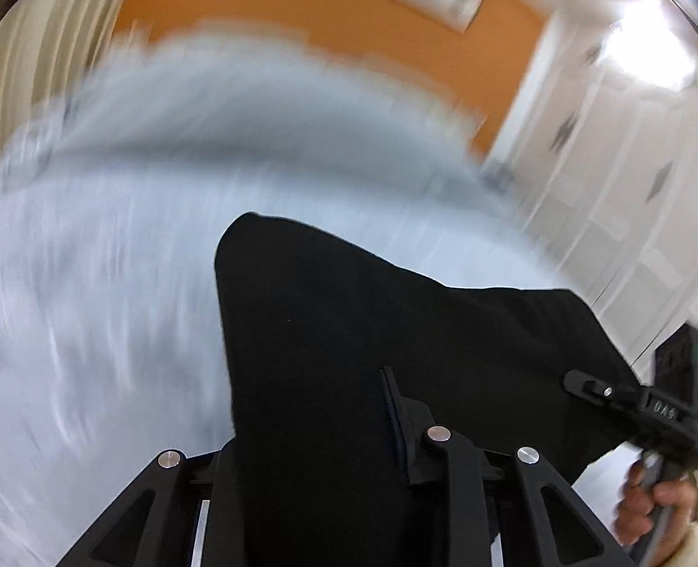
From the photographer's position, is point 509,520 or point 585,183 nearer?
point 509,520

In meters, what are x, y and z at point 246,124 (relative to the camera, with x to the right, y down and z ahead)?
(-0.207, -0.330, 0.529)

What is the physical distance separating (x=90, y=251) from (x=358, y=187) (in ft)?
1.959

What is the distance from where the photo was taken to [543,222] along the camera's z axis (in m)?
1.616

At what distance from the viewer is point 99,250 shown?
24.9 cm

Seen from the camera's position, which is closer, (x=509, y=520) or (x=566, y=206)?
(x=509, y=520)

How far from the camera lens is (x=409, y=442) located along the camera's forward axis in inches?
2.96

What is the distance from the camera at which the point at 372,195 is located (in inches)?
28.07

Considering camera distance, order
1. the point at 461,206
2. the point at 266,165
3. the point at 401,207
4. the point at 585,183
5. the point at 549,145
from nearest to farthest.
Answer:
the point at 266,165 < the point at 401,207 < the point at 461,206 < the point at 585,183 < the point at 549,145

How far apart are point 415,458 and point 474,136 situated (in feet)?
7.438

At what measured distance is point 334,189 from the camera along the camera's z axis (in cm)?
64.7

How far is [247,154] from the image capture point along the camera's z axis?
58.8 centimetres

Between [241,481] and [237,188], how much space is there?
1.675 ft

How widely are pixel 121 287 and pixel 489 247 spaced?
80.4 cm

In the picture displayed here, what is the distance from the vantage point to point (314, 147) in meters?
0.612

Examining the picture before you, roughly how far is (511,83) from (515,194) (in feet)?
2.832

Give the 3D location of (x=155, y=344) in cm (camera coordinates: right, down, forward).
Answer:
(-15.4, 4.6, 19.9)

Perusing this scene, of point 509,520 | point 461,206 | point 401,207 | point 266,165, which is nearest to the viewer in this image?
point 509,520

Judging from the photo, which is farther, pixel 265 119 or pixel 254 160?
pixel 254 160

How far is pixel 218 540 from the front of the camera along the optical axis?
39 millimetres

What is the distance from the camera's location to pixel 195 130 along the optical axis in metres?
0.499

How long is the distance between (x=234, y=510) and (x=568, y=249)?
1.929 meters

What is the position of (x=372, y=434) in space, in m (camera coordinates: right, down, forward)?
(0.007, 0.045, 0.081)
